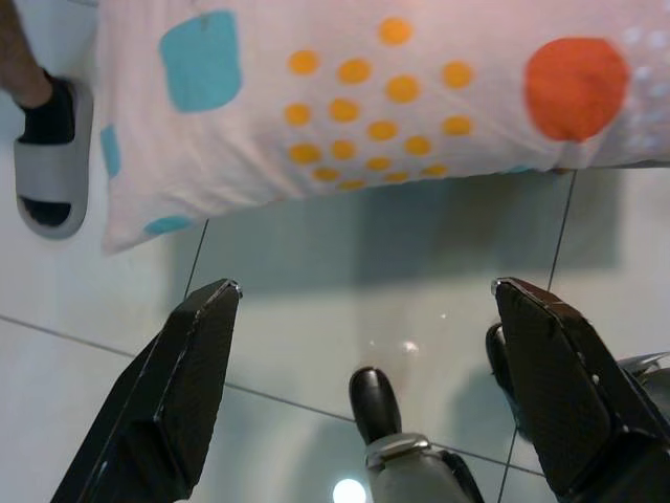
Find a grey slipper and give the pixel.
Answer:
(46,158)

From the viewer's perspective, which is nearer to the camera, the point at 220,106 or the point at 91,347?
the point at 220,106

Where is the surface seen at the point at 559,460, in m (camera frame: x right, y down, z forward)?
(0.043, 0.041, 0.082)

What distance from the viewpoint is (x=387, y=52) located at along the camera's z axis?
0.780 ft

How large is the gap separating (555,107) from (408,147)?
8.9 cm

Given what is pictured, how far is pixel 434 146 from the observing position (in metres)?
0.272

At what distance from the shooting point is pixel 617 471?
0.229ft

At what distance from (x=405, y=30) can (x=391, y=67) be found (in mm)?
20

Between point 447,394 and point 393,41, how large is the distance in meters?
0.622

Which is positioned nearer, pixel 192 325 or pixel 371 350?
pixel 192 325

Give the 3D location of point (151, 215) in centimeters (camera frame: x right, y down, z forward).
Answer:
(-13.8, -2.6, 31.5)

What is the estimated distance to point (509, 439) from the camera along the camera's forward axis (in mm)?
696

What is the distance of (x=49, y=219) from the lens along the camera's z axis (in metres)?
0.813

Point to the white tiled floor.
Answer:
[315, 305]

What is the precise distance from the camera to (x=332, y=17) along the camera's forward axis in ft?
0.770

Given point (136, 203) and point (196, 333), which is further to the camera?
point (136, 203)

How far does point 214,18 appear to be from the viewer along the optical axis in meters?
0.256

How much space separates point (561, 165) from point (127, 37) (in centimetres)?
30.2

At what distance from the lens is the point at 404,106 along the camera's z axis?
0.833ft
